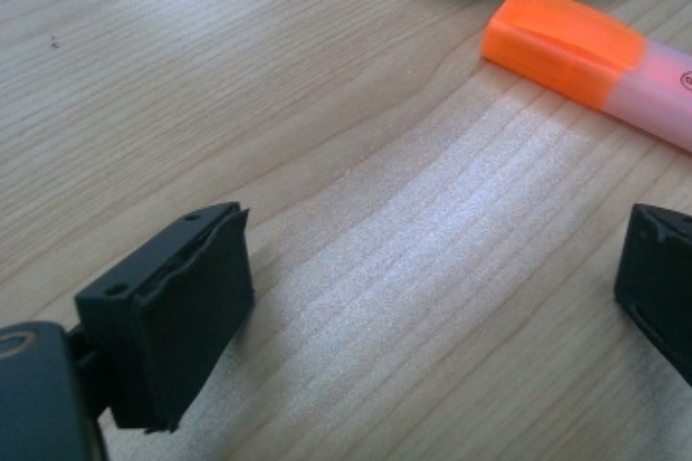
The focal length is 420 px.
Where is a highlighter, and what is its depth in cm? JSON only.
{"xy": [652, 91], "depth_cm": 10.9}
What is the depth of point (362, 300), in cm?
9.8
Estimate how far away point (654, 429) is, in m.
0.087
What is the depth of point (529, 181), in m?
0.111
